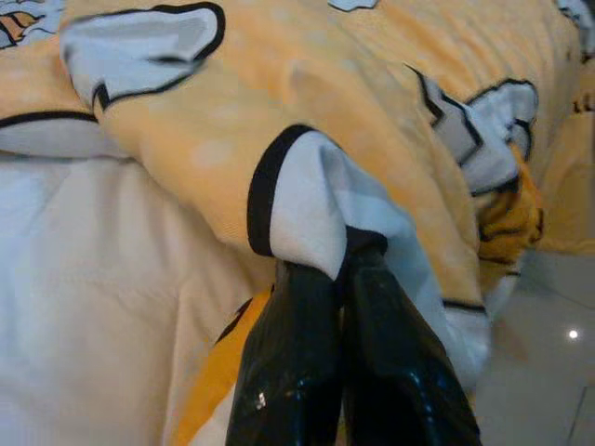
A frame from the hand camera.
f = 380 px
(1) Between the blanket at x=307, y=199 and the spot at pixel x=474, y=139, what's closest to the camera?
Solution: the blanket at x=307, y=199
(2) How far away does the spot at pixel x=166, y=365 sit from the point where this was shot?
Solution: about 17.2 centimeters
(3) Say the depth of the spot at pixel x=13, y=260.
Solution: about 18.0 centimeters
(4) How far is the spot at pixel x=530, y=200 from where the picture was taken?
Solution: about 28.8 centimeters
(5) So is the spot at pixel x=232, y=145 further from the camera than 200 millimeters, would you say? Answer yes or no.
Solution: no
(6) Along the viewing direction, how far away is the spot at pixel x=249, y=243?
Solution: about 8.8 centimeters
